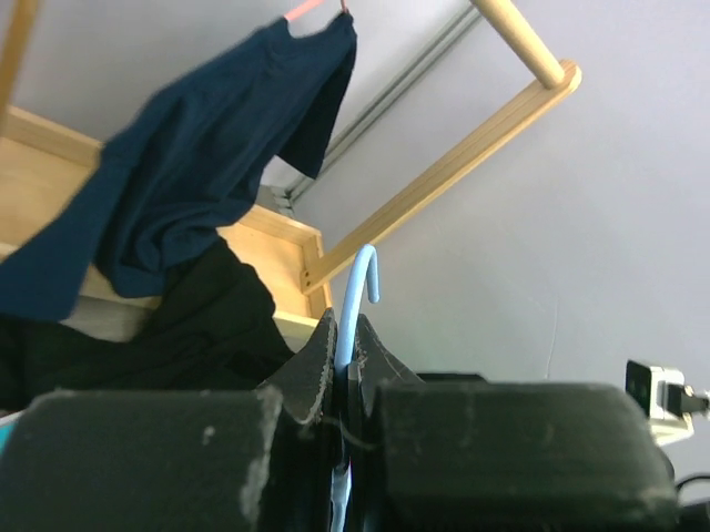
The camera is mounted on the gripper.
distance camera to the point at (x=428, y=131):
84 centimeters
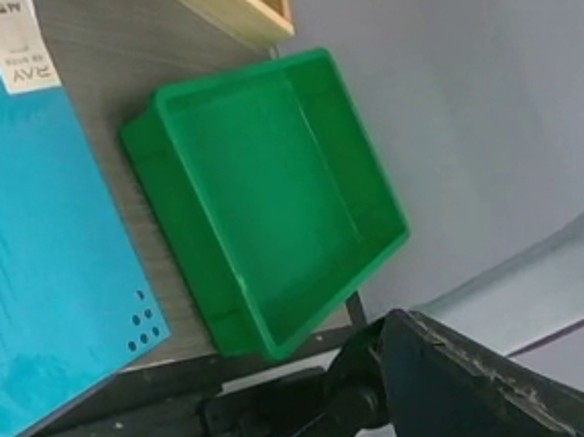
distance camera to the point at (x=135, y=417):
59 centimeters
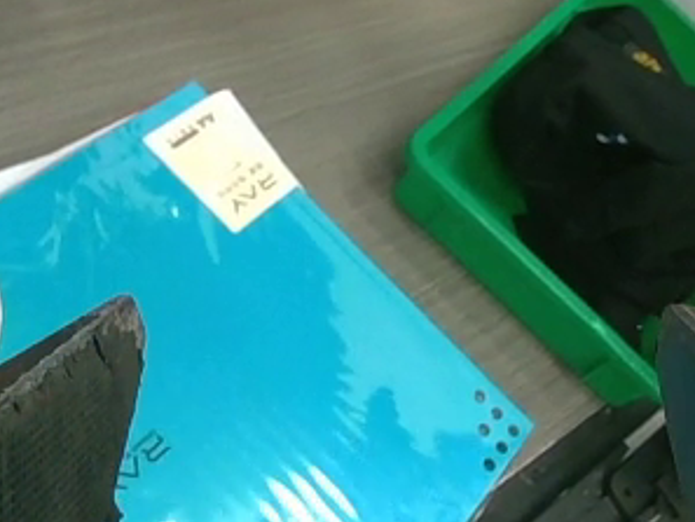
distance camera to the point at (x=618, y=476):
60 centimeters
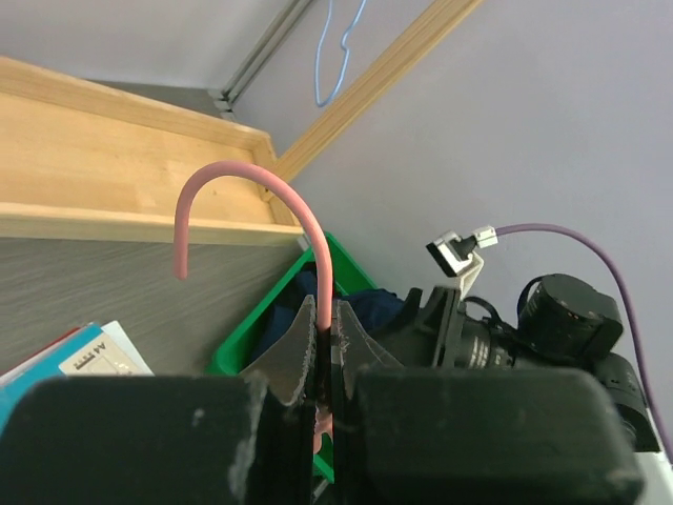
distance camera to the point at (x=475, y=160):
70 centimeters
